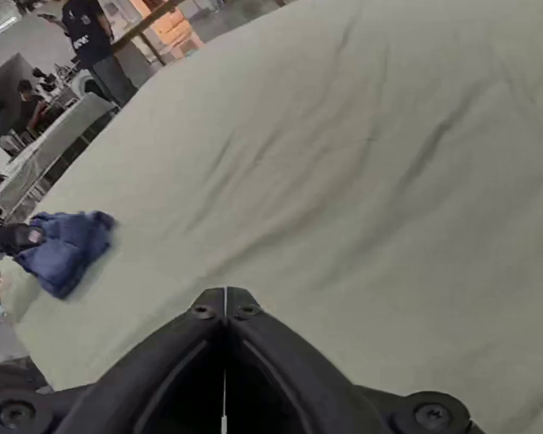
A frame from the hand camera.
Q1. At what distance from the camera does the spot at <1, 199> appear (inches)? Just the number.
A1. 48

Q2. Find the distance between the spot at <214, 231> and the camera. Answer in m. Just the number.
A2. 0.31

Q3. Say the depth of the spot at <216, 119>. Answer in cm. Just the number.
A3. 50

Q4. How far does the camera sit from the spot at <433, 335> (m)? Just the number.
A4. 0.16

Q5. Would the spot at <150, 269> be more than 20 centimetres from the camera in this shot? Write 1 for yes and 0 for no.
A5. 1

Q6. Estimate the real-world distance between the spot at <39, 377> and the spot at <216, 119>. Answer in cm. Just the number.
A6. 114

